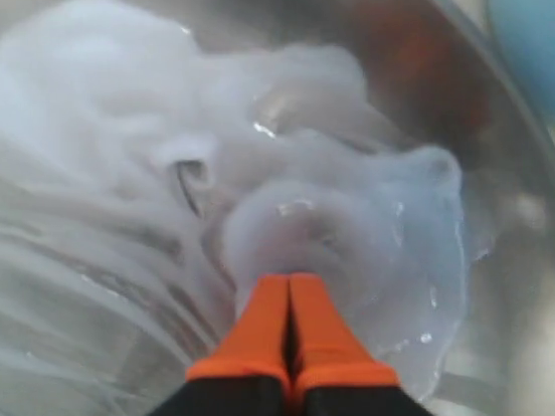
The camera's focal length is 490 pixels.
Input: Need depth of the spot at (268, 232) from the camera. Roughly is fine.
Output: The spot at (268, 232) appears at a camera distance of 12cm.
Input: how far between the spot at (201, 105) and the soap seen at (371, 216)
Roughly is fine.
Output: The spot at (201, 105) and the soap seen at (371, 216) are 5cm apart.
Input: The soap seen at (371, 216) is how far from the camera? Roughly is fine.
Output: Measured from the camera, the soap seen at (371, 216) is 12cm away.
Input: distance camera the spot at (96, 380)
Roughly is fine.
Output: The spot at (96, 380) is at a depth of 13cm.
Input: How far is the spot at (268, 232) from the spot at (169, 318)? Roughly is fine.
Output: Taking depth into account, the spot at (268, 232) and the spot at (169, 318) are 3cm apart.
